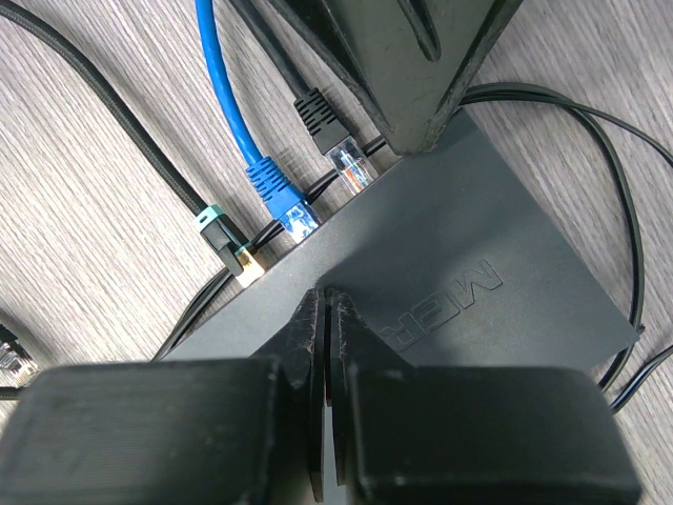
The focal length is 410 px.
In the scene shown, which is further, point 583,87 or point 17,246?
point 17,246

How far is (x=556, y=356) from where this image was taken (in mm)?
143

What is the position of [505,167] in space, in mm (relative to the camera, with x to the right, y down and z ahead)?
(54, -27, 133)

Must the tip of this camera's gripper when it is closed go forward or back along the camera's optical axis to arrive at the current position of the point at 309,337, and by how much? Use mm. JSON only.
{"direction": "back", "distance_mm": 52}

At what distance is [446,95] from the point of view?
108 mm

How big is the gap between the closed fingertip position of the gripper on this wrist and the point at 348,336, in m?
0.05

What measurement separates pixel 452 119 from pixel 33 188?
18.9cm

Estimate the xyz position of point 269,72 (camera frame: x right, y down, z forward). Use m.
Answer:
(-0.027, -0.070, 0.160)

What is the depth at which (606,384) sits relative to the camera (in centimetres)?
16.3

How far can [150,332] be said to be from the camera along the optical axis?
0.660ft

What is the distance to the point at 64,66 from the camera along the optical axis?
17.3 centimetres

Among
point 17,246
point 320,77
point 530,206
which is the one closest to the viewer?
point 530,206

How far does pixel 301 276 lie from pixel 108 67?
120 millimetres

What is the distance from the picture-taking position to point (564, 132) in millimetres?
150

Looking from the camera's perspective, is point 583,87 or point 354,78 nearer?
point 354,78

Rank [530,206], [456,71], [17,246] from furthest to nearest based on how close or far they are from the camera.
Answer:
[17,246]
[530,206]
[456,71]

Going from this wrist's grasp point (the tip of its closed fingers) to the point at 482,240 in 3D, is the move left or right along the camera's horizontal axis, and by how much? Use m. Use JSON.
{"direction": "right", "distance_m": 0.051}

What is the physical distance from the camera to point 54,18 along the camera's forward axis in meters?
0.17

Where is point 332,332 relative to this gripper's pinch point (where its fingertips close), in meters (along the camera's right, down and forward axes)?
(0.001, 0.002, -0.046)

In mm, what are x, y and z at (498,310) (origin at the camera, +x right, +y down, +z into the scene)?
(56, 21, 143)

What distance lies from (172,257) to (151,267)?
13mm

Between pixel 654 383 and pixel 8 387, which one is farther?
pixel 8 387

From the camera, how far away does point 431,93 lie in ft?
0.36

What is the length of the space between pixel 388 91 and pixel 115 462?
105 mm

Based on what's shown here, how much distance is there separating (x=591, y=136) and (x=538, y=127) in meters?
0.02

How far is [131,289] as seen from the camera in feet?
0.65

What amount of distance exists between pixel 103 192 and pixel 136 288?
47 mm
